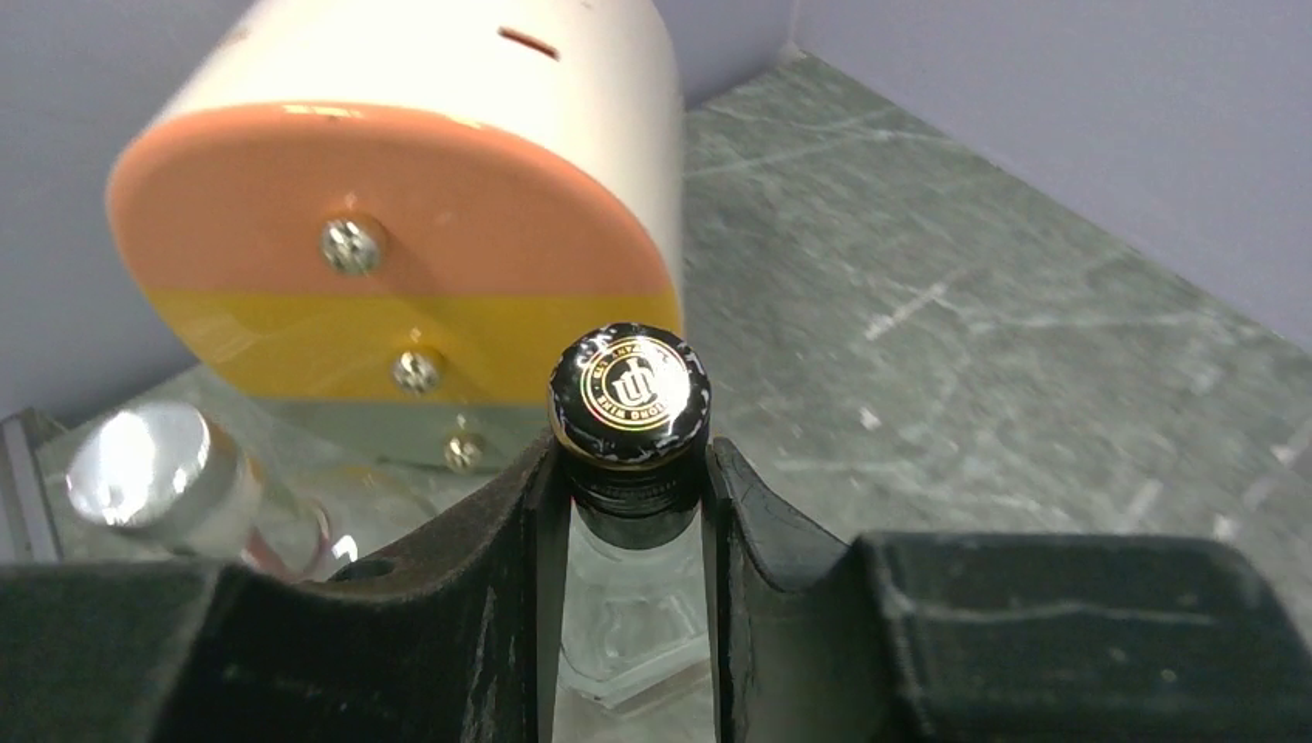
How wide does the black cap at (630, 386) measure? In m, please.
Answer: 0.027
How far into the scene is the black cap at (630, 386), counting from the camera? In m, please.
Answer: 0.113
